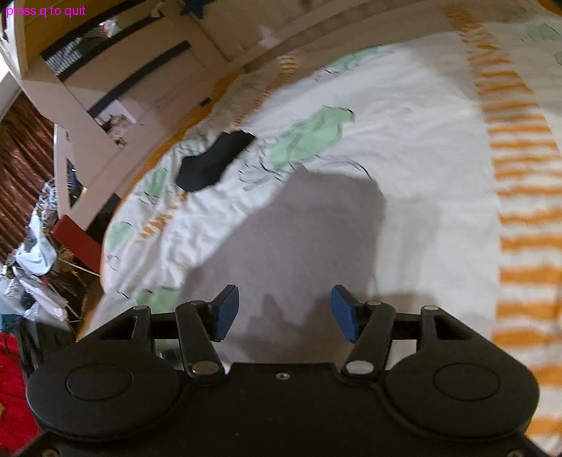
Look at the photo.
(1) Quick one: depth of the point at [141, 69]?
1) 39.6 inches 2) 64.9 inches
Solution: 1)
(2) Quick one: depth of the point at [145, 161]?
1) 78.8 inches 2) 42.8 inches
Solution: 2)
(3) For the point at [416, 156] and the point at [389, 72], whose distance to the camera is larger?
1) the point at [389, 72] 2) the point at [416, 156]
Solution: 1)
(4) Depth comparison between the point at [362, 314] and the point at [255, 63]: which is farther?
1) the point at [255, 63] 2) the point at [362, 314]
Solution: 1)
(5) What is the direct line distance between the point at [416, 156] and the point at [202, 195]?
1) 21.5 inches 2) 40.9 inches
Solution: 1)
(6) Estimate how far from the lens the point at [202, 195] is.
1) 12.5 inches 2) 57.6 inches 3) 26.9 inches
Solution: 3)
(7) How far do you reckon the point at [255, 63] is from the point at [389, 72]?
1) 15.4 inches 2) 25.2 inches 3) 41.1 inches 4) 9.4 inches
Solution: 3)
